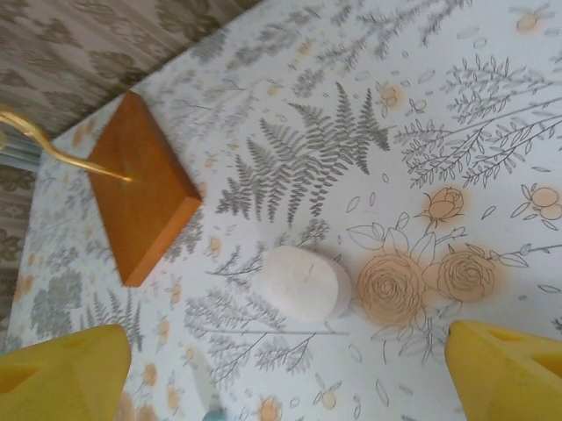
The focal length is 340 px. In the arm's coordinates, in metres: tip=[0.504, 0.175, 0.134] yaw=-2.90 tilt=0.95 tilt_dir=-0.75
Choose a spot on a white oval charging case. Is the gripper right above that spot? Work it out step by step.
White oval charging case: pixel (307, 281)
Where the gripper would land: (420, 327)
Offset right in the picture ≈ -0.053 m
Offset up in the picture ≈ 0.027 m
Picture right, in the arm's axes = (cos(yaw), sin(yaw)) = (cos(-2.90), sin(-2.90)) = (-0.971, -0.239)
Picture up, in the arm's axes = (-sin(yaw), cos(yaw)) = (0.239, -0.971)
Move = offset right × picture right + offset up × picture up = -0.053 × (-0.971, -0.239) + 0.027 × (0.239, -0.971) = (0.058, -0.014) m
Target = tip + move = (0.504, 0.175) + (0.058, -0.014) = (0.562, 0.161) m
Distance to move = √(0.058² + (-0.014)²) = 0.060 m
Lined up (within 0.02 m)? 0.060 ≥ 0.02, so no
